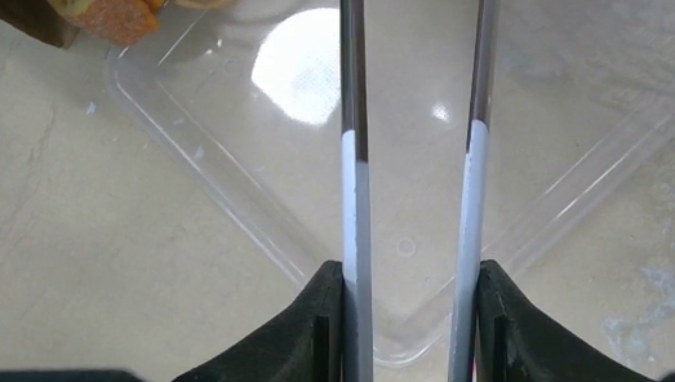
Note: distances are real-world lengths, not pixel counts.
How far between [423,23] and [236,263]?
0.18 metres

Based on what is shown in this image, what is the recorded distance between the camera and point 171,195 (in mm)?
350

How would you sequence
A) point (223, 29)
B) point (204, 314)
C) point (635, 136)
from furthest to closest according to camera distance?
point (204, 314) > point (223, 29) > point (635, 136)

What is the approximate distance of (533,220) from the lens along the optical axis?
0.984 feet

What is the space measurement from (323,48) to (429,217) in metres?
0.11

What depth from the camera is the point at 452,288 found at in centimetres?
31.5

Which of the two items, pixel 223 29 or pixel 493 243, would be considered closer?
pixel 493 243

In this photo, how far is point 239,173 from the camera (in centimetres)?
33.8

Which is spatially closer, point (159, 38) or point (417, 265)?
point (417, 265)

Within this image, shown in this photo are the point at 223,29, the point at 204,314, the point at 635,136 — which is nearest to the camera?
the point at 635,136

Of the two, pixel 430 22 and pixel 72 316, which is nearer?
pixel 430 22

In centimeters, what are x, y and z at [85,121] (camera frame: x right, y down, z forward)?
(-14.8, -4.1, 35.7)

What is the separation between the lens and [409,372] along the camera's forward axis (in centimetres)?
32.7

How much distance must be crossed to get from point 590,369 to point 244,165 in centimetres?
28.1

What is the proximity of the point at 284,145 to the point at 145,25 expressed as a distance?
0.09 meters

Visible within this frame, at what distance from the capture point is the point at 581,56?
0.28m

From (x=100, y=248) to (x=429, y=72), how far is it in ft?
0.75

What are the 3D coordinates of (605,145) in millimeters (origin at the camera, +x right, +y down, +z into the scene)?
(146, -25, 286)

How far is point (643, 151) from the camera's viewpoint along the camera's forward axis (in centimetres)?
28.2

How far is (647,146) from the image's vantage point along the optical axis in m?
0.28

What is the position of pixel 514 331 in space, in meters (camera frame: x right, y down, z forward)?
(0.030, 0.024, 0.090)

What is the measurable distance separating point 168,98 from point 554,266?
0.24m

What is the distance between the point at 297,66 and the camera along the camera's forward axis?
323 millimetres
